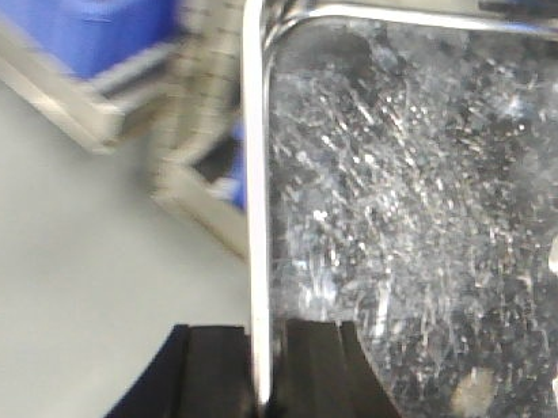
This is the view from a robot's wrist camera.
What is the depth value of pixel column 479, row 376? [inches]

7.1 in

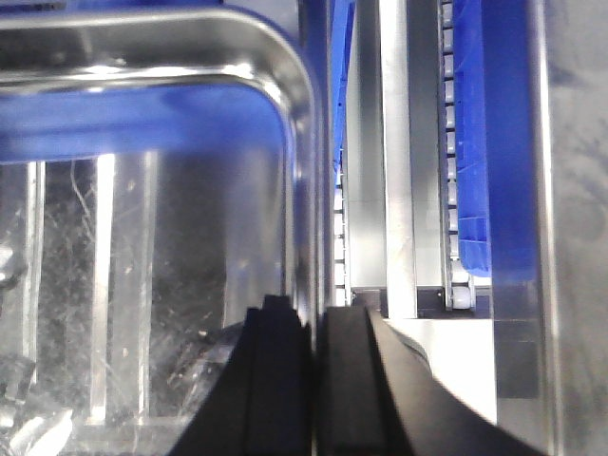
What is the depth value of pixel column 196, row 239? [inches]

6.8 in

